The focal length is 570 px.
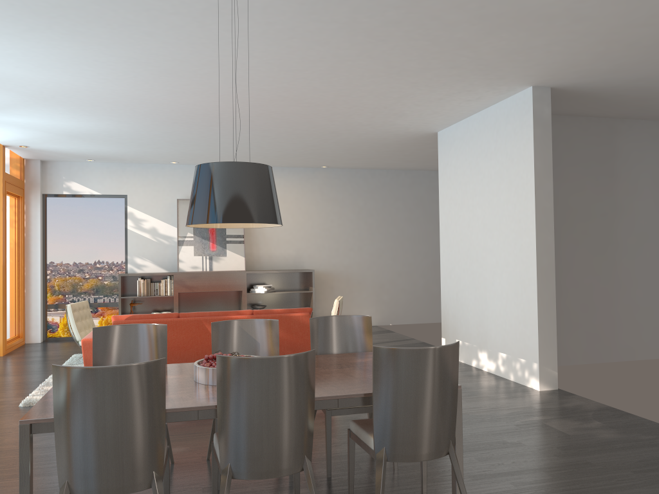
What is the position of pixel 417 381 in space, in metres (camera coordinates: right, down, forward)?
(0.43, 0.68, 2.78)

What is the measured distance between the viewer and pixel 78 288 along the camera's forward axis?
10143 millimetres

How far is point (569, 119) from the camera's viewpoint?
724cm

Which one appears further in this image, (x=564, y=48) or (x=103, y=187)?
(x=103, y=187)

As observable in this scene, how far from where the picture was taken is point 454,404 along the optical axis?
2.92 metres

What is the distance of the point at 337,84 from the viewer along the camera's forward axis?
5.77 meters

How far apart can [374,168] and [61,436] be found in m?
9.50

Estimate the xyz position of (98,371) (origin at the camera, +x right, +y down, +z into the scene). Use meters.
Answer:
(-0.97, 0.54, 2.39)

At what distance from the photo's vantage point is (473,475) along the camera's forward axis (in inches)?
143

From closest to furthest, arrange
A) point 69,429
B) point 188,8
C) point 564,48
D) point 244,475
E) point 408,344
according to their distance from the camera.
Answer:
point 69,429 < point 244,475 < point 188,8 < point 564,48 < point 408,344

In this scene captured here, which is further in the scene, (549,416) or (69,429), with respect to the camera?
(549,416)

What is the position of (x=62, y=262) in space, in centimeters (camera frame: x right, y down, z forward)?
(-472, 37, 1008)

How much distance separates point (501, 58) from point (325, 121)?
279 cm

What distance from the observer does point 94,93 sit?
5.95m

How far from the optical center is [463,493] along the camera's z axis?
2893 mm

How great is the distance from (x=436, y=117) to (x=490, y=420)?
12.8ft

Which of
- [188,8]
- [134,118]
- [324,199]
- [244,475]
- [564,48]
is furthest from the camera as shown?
[324,199]

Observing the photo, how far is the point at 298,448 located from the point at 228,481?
1.15ft

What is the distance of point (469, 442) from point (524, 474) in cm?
67

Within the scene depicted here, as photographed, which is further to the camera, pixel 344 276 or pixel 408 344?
pixel 344 276

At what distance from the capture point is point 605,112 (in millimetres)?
7113

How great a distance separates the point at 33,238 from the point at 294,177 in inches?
187

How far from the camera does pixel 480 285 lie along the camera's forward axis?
275 inches
